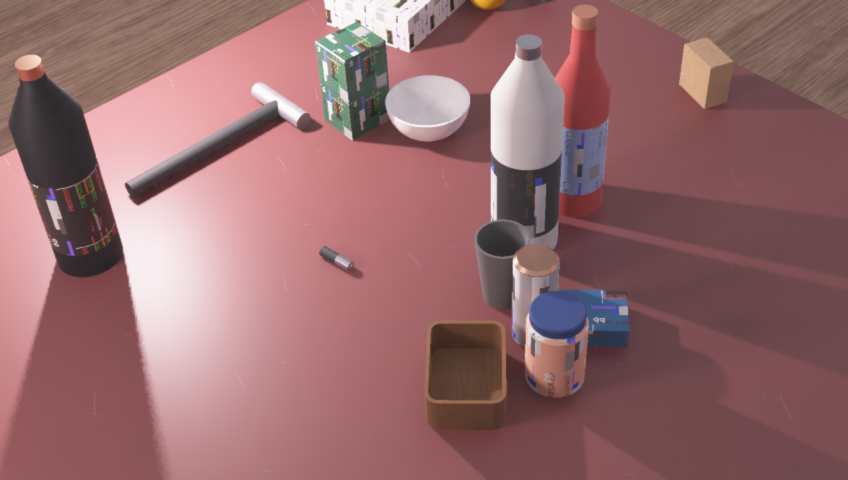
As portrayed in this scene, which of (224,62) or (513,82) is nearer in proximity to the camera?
(513,82)

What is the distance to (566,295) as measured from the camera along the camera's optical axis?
4.455 ft

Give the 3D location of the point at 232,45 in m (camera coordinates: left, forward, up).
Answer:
(0.311, 1.950, 0.316)

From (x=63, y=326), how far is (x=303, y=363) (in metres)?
0.32

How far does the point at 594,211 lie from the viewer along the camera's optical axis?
162.7cm

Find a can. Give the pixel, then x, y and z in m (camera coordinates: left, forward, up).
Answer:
(531, 283), at (-0.123, 1.372, -0.050)

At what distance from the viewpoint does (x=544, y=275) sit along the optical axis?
4.474ft

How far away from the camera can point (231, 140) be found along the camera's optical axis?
1.75 meters

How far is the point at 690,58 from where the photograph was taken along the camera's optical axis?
5.813 feet

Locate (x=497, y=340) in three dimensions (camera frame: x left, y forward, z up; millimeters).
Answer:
(-88, 1442, -121)

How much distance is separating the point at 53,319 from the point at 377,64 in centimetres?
56.6

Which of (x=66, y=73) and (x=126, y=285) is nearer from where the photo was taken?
(x=126, y=285)

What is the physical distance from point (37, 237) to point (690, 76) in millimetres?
965

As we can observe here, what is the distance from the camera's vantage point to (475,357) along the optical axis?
56.94 inches

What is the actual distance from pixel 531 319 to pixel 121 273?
573 mm

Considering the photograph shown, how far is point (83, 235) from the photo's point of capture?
1.53 m

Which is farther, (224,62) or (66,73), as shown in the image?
(66,73)

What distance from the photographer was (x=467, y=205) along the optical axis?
164.8cm

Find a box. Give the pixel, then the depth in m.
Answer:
(706, 72), 1.742 m
